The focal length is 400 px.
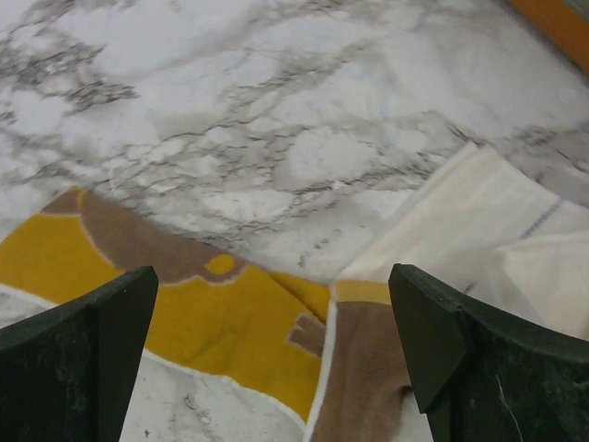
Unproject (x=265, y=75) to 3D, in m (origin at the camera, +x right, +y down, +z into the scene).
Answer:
(-0.024, -0.118, 0.324)

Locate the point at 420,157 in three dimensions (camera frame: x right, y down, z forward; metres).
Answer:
(0.095, -0.048, 0.302)

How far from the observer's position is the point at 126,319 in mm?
120

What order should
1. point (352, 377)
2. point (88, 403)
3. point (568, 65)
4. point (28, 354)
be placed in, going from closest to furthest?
point (28, 354)
point (88, 403)
point (352, 377)
point (568, 65)

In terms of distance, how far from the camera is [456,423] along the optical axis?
95 millimetres

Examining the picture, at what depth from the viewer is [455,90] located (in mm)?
300

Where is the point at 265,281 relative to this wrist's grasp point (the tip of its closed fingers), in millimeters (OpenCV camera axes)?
(-14, 25, 144)

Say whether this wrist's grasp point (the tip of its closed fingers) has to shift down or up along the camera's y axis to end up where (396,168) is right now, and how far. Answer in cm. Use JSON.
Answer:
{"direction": "up", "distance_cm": 6.0}

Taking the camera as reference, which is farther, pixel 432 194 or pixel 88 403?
pixel 432 194

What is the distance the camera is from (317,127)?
12.43 inches

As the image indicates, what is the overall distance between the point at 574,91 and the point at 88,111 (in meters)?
0.389

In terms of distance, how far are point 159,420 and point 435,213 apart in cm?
28.0

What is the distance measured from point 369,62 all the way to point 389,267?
6.29 inches

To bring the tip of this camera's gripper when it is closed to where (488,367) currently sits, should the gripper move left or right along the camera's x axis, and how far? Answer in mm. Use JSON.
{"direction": "right", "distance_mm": 47}

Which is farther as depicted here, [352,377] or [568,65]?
[568,65]

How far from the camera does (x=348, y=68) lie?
0.313m

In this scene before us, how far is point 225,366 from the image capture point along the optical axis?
0.996ft

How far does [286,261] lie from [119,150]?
6.85 inches

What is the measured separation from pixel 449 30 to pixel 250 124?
0.168 meters

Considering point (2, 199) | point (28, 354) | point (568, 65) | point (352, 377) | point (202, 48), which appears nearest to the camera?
point (28, 354)

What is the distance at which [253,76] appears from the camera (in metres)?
0.325

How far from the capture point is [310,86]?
1.042ft

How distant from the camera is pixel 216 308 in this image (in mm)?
295

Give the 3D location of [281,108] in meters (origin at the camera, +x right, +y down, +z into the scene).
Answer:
(-0.011, -0.091, 0.321)

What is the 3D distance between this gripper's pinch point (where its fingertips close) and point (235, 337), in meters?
0.167

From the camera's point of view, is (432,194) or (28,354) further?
(432,194)

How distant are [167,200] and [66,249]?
0.088 meters
